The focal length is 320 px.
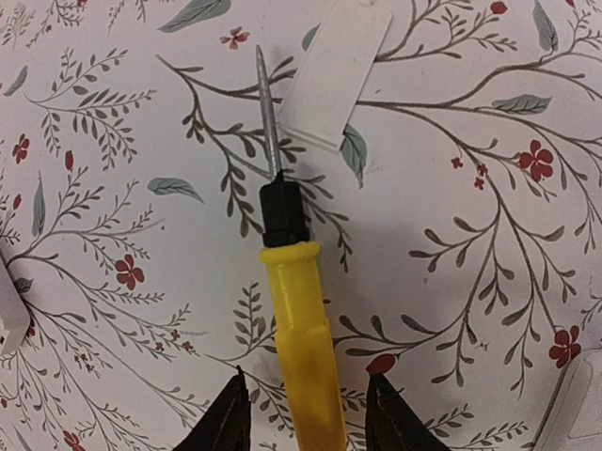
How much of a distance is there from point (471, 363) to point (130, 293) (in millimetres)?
133

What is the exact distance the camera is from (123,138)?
11.6 centimetres

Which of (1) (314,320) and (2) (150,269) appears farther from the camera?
(2) (150,269)

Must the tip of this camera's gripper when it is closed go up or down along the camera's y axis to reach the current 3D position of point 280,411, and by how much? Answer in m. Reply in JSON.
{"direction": "down", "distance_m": 0.018}

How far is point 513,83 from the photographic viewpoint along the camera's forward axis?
97mm

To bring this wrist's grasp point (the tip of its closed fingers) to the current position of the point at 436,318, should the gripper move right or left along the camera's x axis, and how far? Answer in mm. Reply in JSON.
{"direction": "right", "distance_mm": 45}

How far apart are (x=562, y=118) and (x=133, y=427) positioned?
22.9 cm

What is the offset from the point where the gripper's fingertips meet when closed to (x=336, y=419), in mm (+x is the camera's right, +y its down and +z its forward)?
(10, 11, -3)

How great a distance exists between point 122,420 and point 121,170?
4.54 inches

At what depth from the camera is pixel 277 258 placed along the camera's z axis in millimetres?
89

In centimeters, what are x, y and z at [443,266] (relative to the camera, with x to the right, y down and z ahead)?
(4.7, 1.4, 10.0)

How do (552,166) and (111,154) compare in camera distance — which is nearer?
(552,166)

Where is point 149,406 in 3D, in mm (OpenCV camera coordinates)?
(-67, 80, 114)

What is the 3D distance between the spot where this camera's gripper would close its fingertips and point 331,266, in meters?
0.04

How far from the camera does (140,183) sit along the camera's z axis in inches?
4.49

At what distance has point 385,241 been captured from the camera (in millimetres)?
103

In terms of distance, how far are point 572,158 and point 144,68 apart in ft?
0.59

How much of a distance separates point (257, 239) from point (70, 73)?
132mm

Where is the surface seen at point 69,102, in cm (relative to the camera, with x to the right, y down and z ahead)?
(-11.4, -5.9, 12.1)

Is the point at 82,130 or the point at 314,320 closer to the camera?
the point at 314,320

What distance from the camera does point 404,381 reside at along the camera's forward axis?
0.10 m

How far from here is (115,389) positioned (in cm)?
11.6

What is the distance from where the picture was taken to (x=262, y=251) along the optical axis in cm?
9.1

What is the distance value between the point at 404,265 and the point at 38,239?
16.7cm

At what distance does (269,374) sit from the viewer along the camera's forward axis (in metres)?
0.11
